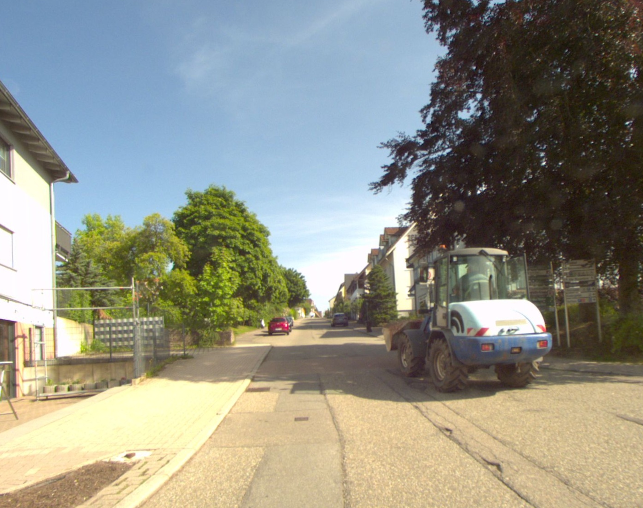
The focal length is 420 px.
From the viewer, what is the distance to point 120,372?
46.8 feet

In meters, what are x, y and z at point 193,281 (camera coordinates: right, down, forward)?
(-7.77, 1.82, 26.42)

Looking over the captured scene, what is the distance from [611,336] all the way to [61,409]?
1459 cm

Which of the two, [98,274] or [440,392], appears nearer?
[440,392]

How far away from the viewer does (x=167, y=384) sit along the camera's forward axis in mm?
10577

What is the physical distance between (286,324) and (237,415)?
88.3ft

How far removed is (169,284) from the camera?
25.4 meters

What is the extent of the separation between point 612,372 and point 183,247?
22815 mm

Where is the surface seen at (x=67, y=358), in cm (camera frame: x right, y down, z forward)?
(-1031, 434, 1729)

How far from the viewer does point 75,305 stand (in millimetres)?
19335

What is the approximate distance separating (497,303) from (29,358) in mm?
14388

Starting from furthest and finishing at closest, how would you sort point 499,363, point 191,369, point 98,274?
1. point 98,274
2. point 191,369
3. point 499,363

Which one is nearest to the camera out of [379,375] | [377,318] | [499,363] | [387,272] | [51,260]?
[499,363]

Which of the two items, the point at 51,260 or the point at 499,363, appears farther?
the point at 51,260

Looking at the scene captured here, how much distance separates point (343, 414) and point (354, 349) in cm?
1162

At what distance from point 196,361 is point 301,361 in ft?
12.5

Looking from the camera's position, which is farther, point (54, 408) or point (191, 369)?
point (191, 369)

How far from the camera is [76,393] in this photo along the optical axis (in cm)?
1201

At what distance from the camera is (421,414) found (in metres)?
6.39

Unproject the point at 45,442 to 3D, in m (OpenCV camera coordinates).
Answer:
(-3.76, 2.58, 5.61)

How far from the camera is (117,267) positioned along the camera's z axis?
1018 inches

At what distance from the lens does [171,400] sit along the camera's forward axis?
27.6 ft

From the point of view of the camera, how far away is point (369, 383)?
30.8 feet
